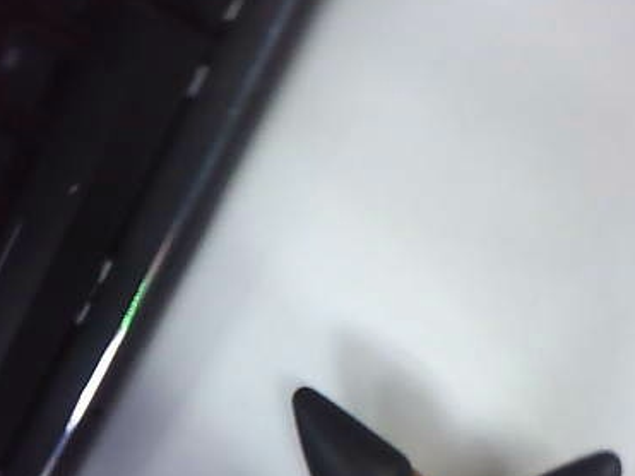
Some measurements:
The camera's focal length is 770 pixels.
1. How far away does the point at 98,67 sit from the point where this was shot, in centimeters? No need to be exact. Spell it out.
fifteen centimetres
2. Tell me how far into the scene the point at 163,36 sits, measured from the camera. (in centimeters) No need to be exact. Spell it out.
fifteen centimetres
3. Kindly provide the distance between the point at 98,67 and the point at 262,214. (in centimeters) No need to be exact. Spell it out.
five centimetres
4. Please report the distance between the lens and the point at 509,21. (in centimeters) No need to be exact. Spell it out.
sixteen centimetres
